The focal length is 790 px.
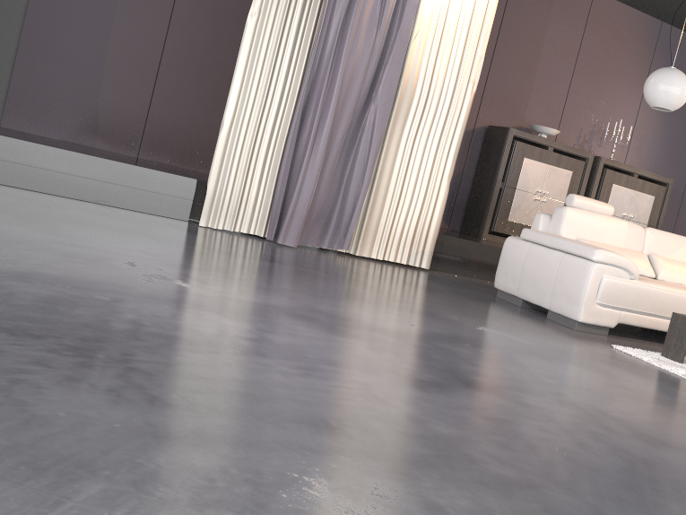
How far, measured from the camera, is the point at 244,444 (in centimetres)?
172

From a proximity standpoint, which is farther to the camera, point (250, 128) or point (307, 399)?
point (250, 128)

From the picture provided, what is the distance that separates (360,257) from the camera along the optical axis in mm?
6080

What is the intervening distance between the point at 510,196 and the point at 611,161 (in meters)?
1.27

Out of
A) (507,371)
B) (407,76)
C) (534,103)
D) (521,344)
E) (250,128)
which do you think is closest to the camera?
(507,371)

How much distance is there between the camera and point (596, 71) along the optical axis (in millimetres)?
8028

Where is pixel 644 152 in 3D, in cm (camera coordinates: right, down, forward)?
(331, -115, 851)

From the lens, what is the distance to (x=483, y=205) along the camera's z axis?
742 cm

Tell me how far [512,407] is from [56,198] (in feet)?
11.4

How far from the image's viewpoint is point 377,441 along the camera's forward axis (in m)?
1.94

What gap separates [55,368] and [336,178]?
3.95 metres

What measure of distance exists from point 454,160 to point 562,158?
1.86 m

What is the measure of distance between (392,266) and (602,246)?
1.54 m

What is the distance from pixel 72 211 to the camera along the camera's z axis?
4.64 m

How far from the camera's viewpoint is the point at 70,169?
17.0 feet

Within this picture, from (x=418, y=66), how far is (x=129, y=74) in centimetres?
223

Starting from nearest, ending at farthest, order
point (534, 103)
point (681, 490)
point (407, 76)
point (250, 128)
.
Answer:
point (681, 490)
point (250, 128)
point (407, 76)
point (534, 103)

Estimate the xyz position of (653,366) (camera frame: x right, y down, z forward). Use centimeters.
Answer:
(167, 59, 422)

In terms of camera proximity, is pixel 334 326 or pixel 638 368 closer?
pixel 334 326

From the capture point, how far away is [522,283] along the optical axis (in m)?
5.38

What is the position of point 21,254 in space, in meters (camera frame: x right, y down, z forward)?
(-1.22, -0.01, 3.10)

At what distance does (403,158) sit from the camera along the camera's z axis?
6.00 meters
